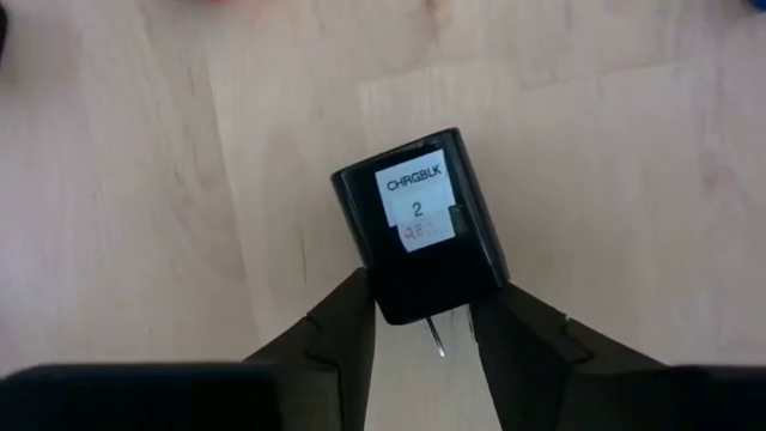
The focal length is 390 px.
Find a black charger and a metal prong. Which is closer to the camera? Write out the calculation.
Black charger: pixel (408, 192), depth ~ 8.5 cm
Metal prong: pixel (439, 346), depth ~ 12.5 cm
Comparison: 8.5 < 12.5
Answer: black charger
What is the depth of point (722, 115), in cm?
10.8
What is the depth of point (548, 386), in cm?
6.3
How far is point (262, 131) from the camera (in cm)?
12.7
